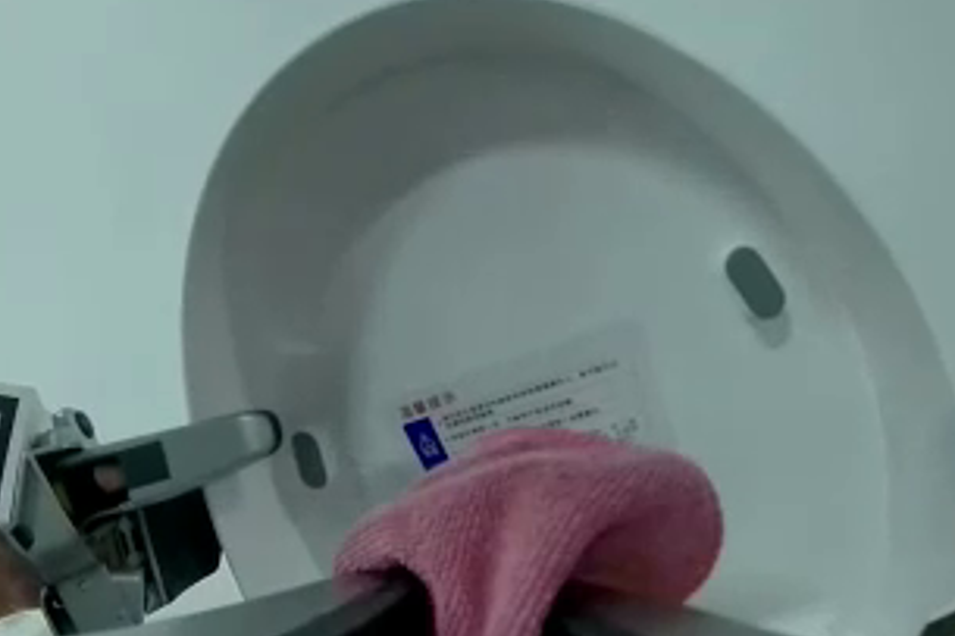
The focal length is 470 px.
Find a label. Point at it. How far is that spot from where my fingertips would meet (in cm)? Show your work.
Where the fingertips would meet: at (429, 565), depth: about 10.7 cm
Label: at (593, 383), depth: about 32.3 cm
Forward = object depth - fingertip depth = 32.3 - 10.7 = 21.6 cm
Right of the fingertips: about 10.1 cm
Down from the fingertips: about -2.5 cm
Distance = sqrt(forward^2 + right^2 + down^2) = sqrt(21.6^2 + 10.1^2 + (-2.5)^2) = 24.0 cm
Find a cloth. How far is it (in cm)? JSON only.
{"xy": [536, 512], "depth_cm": 9.2}
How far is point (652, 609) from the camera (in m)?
0.08
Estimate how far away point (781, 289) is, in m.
0.29
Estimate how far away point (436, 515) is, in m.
0.10
